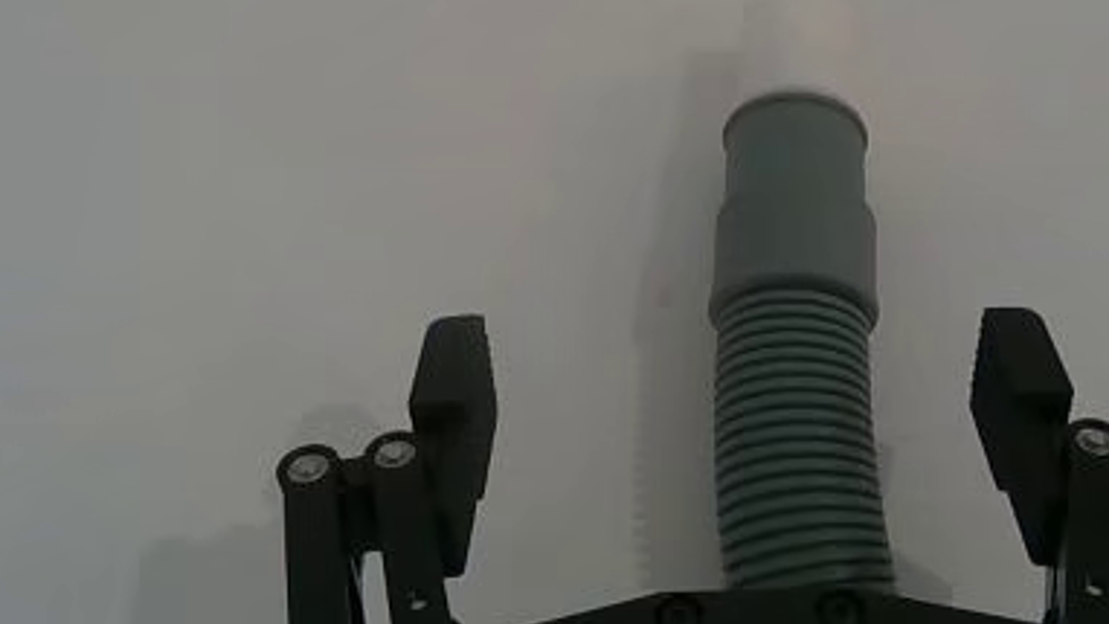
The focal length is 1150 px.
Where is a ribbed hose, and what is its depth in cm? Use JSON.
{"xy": [796, 454], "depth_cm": 15.4}
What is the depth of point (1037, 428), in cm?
15.1
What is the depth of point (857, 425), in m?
0.157
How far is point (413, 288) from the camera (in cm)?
20.8
